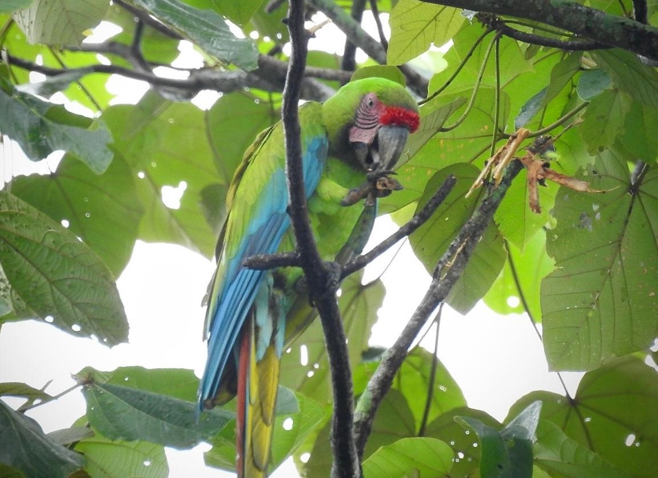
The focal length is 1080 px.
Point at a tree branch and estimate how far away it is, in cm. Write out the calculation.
Position in the image: (429, 305)
Opposite edges: (356, 442), (514, 161)
Size in the image = √((514 − 356)² + (442 − 161)²) = 322 px
Real size ≈ 38.9 cm
Depth = focal length × real size ÷ size in the image = 1080 × 38.9 ÷ 322 = 130.5 cm
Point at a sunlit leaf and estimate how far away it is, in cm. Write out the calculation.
Position in the image: (90, 205)
Opposite edges: (22, 176), (136, 234)
Size in the image = √((136 − 22)² + (234 − 176)²) = 128 px
Real size ≈ 18.9 cm
Depth = focal length × real size ÷ size in the image = 1080 × 18.9 ÷ 128 = 159.5 cm
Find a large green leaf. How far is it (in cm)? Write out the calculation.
Position in the image: (168, 165)
Opposite edges: (146, 95), (193, 250)
Size in the image = √((193 − 146)² + (250 − 95)²) = 162 px
Real size ≈ 26.2 cm
Depth = focal length × real size ÷ size in the image = 1080 × 26.2 ÷ 162 = 174.7 cm
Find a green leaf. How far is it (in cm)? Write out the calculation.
Position in the image: (149, 417)
Opposite edges: (87, 405), (223, 427)
Size in the image = √((223 − 87)² + (427 − 405)²) = 138 px
Real size ≈ 16.6 cm
Depth = focal length × real size ÷ size in the image = 1080 × 16.6 ÷ 138 = 129.9 cm
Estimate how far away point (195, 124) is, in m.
1.760
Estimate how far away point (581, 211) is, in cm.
137.9
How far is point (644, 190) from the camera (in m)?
1.401
